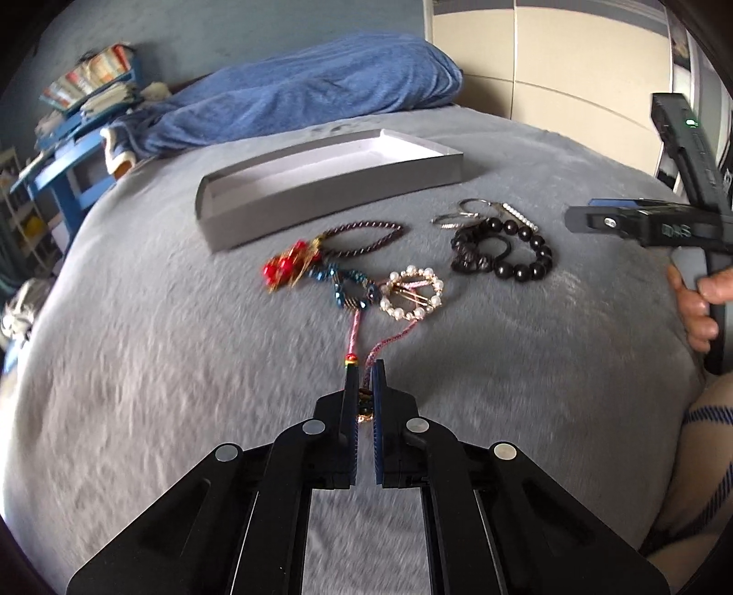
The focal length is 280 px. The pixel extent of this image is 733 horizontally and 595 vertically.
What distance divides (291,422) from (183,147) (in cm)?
100.3

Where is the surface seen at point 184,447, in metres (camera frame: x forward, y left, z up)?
(0.107, 0.092, -0.073)

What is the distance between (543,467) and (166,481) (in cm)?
17.7

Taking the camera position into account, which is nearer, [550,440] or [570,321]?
[550,440]

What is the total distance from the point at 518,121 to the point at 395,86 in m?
0.880

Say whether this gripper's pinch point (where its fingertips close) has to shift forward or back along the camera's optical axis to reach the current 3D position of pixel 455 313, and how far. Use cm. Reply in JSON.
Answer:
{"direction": "forward", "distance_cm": 3.1}

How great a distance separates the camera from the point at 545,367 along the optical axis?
12.7 cm

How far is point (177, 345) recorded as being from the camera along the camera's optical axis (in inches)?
6.19

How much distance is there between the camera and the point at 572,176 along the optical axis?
35.6cm

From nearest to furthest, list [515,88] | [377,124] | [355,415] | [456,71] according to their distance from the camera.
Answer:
[355,415] < [377,124] < [456,71] < [515,88]

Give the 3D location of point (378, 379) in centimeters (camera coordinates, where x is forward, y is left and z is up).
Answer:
(10.3, -0.4, -2.9)

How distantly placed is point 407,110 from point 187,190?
84.0 cm

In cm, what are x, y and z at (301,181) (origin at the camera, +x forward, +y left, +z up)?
(33.5, 8.4, 15.6)

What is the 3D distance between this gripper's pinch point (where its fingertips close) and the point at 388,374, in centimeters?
1.3

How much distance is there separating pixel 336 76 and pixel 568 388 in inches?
45.50

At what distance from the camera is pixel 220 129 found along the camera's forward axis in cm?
72.5

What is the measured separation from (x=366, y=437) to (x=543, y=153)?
623 mm

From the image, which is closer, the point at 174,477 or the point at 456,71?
the point at 174,477

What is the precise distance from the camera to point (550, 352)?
0.134 meters

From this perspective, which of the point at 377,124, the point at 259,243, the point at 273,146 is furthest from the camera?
the point at 377,124

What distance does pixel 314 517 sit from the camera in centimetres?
8.7

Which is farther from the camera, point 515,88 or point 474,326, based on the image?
point 515,88

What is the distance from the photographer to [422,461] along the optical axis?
0.067m

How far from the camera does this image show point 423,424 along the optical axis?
3.00 inches

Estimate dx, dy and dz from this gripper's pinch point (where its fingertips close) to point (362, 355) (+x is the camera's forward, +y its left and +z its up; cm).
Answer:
(1.6, 0.2, 0.7)

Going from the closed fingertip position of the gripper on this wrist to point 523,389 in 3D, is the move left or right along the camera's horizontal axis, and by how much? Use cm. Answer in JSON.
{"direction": "right", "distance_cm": 7.9}

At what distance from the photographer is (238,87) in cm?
79.3
